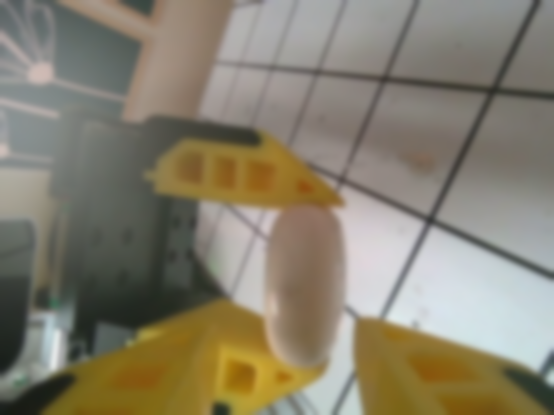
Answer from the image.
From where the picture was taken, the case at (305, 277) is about 96 mm away.
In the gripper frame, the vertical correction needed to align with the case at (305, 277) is 13 mm up.
